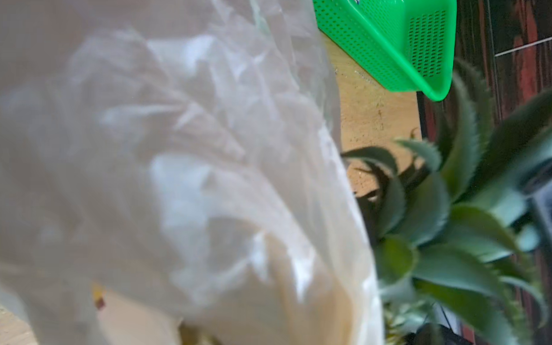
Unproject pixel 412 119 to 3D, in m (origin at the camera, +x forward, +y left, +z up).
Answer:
(0.586, -0.286, 0.103)

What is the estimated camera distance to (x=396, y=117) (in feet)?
1.795

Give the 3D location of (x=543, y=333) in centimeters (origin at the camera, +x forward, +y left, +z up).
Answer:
(51.4, -53.5, -30.4)

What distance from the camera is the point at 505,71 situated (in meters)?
0.499

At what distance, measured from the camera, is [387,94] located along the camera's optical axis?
1.750 ft

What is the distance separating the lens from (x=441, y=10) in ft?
1.717

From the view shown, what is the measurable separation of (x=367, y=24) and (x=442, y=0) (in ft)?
0.968

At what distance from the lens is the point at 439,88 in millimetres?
479

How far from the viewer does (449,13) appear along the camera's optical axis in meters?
0.513

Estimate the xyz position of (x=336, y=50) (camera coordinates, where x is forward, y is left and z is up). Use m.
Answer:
(0.452, -0.096, 0.174)

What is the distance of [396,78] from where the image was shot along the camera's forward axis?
0.463 meters

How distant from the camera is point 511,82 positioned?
1.619 feet

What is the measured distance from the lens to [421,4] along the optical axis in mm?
544
